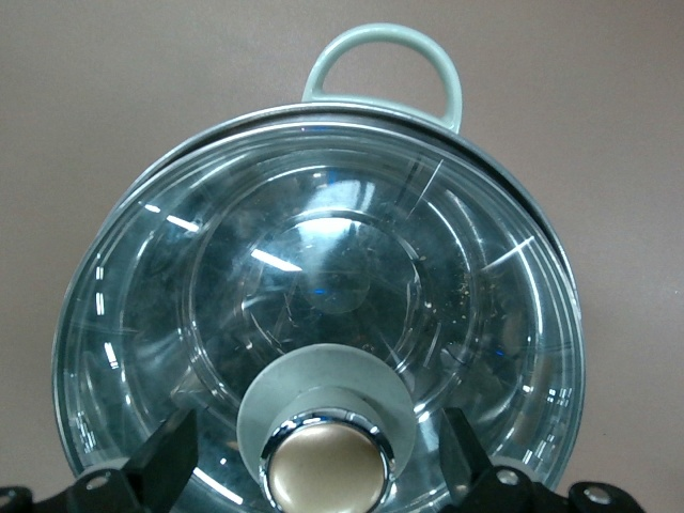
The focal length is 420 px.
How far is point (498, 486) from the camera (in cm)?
10.0
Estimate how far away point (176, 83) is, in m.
0.28
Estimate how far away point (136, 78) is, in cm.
28.2
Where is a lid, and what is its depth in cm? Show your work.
Position in the image: (297, 227)
Edge pixels: (63, 308), (577, 305)
Size in the image = √((577 - 63)² + (308 - 305)²) = 514 px
True size ≈ 19.6 cm
Distance = focal length × true size / size in the image = 420 × 19.6 / 514 = 16.0 cm
